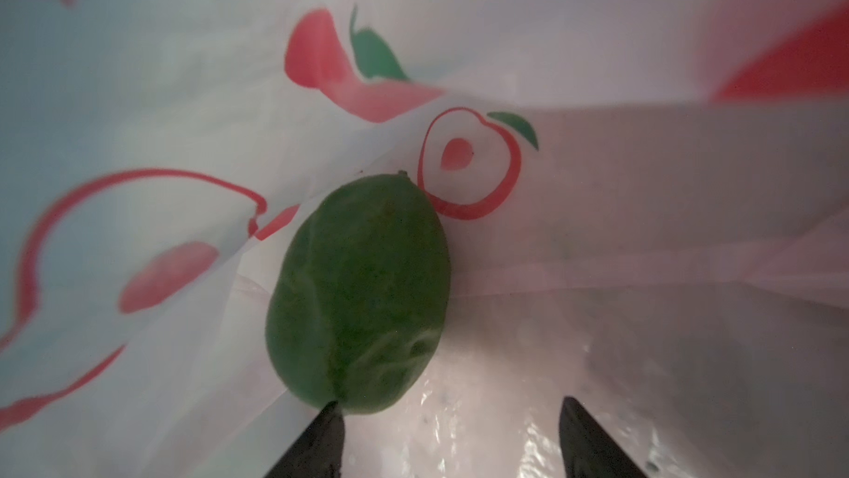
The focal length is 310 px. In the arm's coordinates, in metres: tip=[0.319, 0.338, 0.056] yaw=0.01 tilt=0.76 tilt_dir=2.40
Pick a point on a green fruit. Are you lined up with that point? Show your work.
Green fruit: at (360, 291)
Where the gripper would land if lowered straight down: (500, 366)
Error right in the picture ≈ -0.024 m
Error up in the picture ≈ 0.032 m
Picture right, in the arm's axes = (cos(yaw), sin(yaw)) = (cos(0.01), sin(0.01)) = (1.000, 0.010)
Picture up, in the arm's axes = (-sin(yaw), cos(yaw)) = (-0.010, 1.000)
Move = error right · picture right + error up · picture up = -0.024 · (1.000, 0.010) + 0.032 · (-0.010, 1.000) = (-0.024, 0.032) m
Goal = tip + move = (0.319, 0.338) + (-0.024, 0.032) = (0.295, 0.370) m
Length of the move = √((-0.024)² + 0.032²) = 0.040 m
Lined up (within 0.02 m)? 0.040 ≥ 0.02, so no
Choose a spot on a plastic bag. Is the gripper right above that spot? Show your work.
Plastic bag: at (670, 175)
Where the gripper would land if lowered straight down: (500, 366)
Error right in the picture ≈ 0.058 m
Error up in the picture ≈ 0.067 m
Picture right, in the arm's axes = (cos(yaw), sin(yaw)) = (cos(0.01), sin(0.01)) = (1.000, 0.010)
Picture up, in the arm's axes = (-sin(yaw), cos(yaw)) = (-0.010, 1.000)
Move = error right · picture right + error up · picture up = 0.058 · (1.000, 0.010) + 0.067 · (-0.010, 1.000) = (0.057, 0.068) m
Goal = tip + move = (0.319, 0.338) + (0.057, 0.068) = (0.376, 0.406) m
Length of the move = √(0.057² + 0.068²) = 0.089 m
Lined up (within 0.02 m)? 0.089 ≥ 0.02, so no
